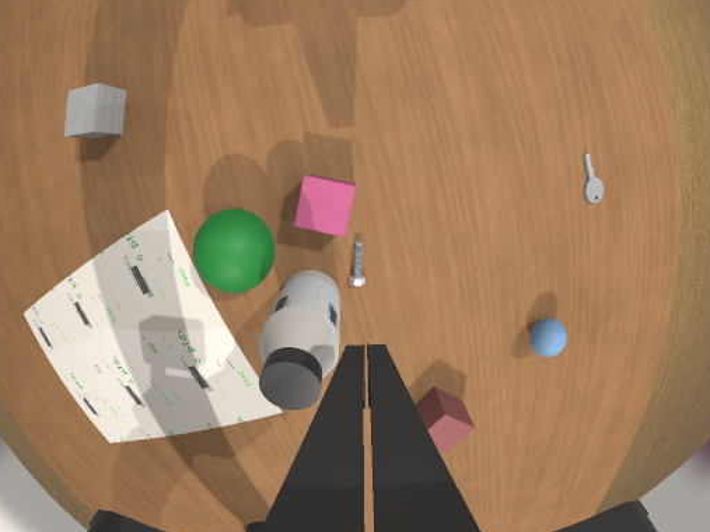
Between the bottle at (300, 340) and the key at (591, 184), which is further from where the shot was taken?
key
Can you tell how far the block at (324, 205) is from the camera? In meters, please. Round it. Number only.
0.19
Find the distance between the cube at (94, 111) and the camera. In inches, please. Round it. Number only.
6
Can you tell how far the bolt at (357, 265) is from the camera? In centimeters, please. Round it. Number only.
23
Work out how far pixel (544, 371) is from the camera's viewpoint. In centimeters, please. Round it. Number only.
28
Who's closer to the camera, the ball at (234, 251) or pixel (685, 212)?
ball at (234, 251)
